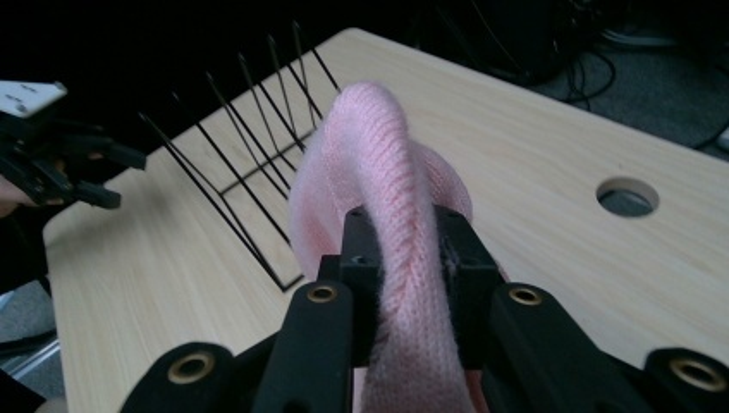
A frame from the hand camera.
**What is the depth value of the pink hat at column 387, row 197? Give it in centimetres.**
8.4

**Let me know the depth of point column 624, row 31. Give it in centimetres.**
150.8

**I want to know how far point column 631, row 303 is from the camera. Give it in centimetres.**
28.3

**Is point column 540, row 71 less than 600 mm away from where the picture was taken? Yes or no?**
no

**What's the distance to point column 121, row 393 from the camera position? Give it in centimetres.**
35.0

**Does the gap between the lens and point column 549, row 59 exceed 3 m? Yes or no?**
no

